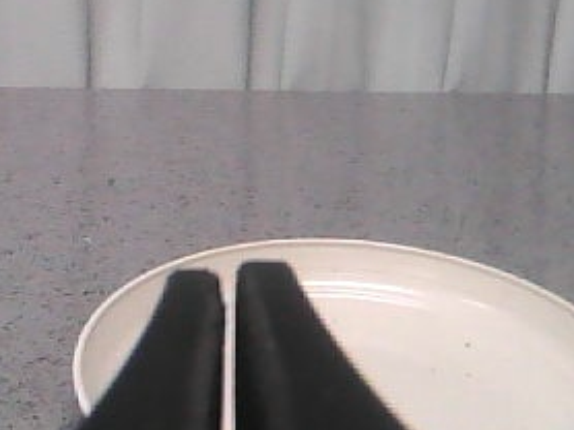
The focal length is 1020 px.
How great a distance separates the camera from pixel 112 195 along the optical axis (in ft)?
1.911

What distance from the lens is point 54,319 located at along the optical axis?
1.458 feet

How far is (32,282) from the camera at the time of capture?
18.75 inches

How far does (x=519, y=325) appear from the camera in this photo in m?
0.418

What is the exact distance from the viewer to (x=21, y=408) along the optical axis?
0.381 m

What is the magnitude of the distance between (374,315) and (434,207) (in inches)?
6.45

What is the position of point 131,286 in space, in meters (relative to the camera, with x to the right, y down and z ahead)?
(-0.062, 0.028, 0.412)

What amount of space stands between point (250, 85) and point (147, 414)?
74.6cm

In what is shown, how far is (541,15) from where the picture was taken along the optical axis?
2.687 feet

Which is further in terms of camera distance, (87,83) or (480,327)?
(87,83)

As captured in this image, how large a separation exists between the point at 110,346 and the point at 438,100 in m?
0.477

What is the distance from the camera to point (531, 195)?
24.09 inches

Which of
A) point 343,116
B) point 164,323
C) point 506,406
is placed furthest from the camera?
point 343,116

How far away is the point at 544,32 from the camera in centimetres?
82.4

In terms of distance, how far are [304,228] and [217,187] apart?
3.06 inches

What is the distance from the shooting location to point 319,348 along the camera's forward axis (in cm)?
9.8

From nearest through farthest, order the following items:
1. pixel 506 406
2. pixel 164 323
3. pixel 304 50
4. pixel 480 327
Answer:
pixel 164 323 < pixel 506 406 < pixel 480 327 < pixel 304 50

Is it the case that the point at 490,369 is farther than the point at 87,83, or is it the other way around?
the point at 87,83

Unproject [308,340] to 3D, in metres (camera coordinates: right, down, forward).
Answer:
(0.002, 0.012, 0.099)

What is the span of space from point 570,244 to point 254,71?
35.1 cm

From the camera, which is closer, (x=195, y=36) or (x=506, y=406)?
(x=506, y=406)

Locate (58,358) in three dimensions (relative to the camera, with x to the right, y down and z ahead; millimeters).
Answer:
(-91, 57, 415)

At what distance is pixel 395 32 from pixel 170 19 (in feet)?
0.593
